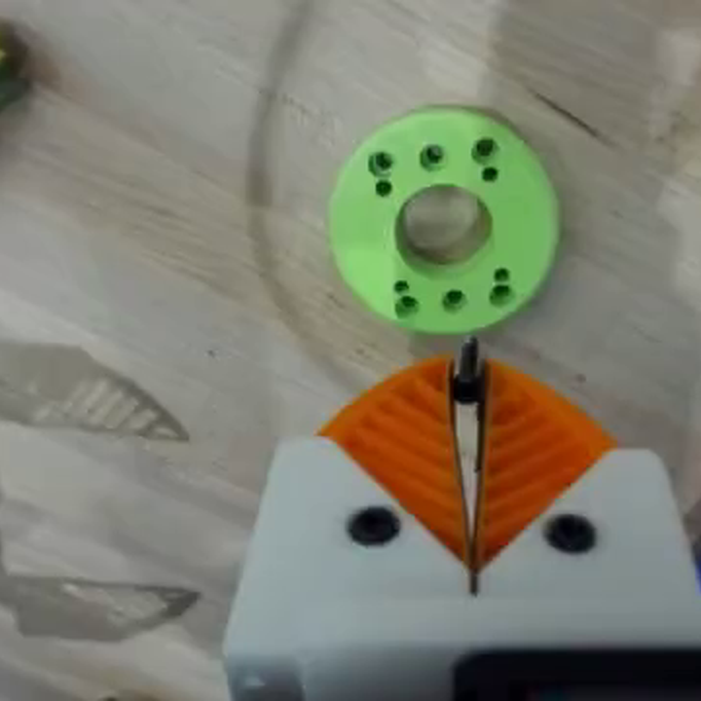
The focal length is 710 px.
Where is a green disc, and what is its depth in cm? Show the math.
Pixel: (442, 148)
Opposite edges: (365, 303), (525, 143)
Span in the image = sqrt((525 - 365)^2 + (303 - 143)^2) = 226 px
Real span: about 8.7 cm
Depth = focal length * real span / span in the image = 710 * 8.7 / 226 = 27.3 cm
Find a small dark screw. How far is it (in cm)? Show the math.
Pixel: (374, 526)
Opposite edges: (347, 526), (400, 526)
Span in the image = 400 - 347 = 53 px
Real span: about 1.1 cm
Depth = focal length * real span / span in the image = 710 * 1.1 / 53 = 14.7 cm
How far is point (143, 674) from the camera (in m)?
0.406
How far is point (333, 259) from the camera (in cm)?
29.8
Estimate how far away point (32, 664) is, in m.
0.405
